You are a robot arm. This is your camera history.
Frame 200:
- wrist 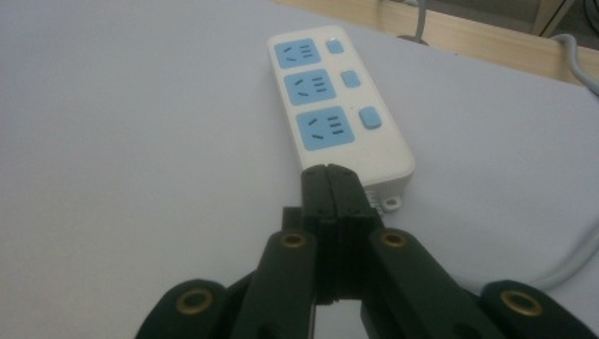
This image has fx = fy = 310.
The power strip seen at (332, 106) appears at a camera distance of 0.222 metres.
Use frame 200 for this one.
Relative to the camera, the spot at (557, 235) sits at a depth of 0.194 metres.
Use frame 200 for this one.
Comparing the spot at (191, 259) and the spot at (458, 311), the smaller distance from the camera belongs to the spot at (458, 311).
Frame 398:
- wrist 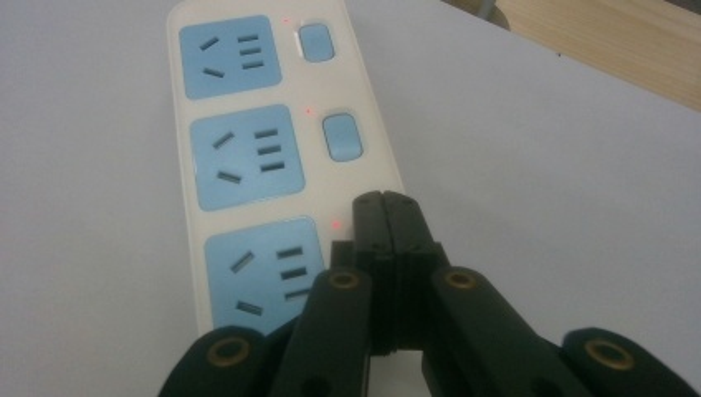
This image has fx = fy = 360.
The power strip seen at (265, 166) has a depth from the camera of 0.119 metres.
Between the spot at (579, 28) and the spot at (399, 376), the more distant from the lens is the spot at (579, 28).
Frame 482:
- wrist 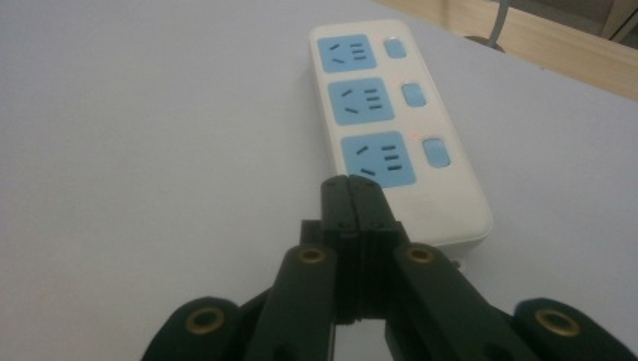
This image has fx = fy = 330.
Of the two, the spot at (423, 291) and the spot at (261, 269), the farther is the spot at (261, 269).
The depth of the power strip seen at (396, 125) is 0.184 metres.
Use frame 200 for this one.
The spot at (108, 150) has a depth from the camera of 0.246 metres.
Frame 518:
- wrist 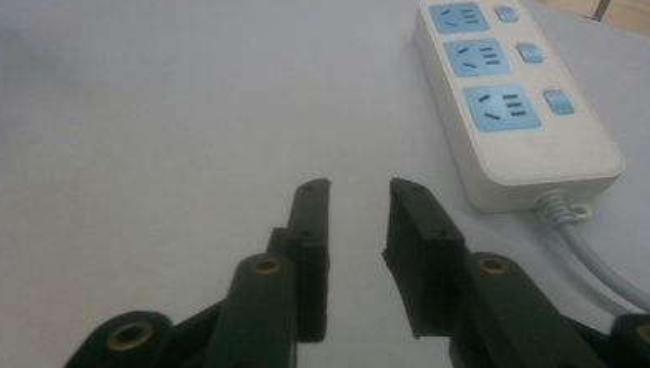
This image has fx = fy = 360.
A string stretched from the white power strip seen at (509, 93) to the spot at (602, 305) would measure 0.115 metres.
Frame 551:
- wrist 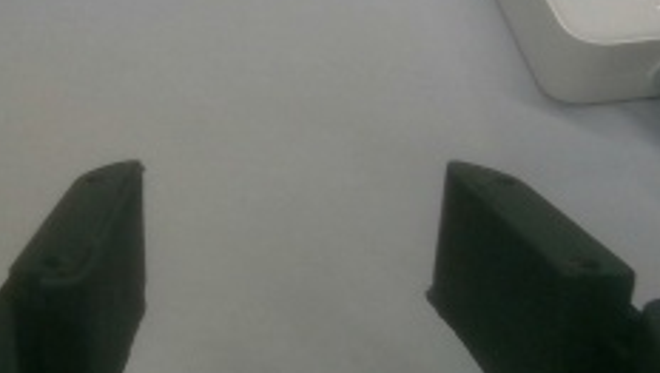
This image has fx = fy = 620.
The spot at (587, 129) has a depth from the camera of 0.220 metres.
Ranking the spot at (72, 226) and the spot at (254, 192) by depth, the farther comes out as the spot at (254, 192).
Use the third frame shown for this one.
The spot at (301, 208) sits 0.192 metres from the camera.
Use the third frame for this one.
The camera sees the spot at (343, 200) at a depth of 0.097 metres.
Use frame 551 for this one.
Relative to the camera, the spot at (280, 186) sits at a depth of 0.205 metres.
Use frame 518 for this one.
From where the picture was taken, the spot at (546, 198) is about 0.174 metres away.
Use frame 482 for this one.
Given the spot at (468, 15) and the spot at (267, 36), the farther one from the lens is the spot at (468, 15).
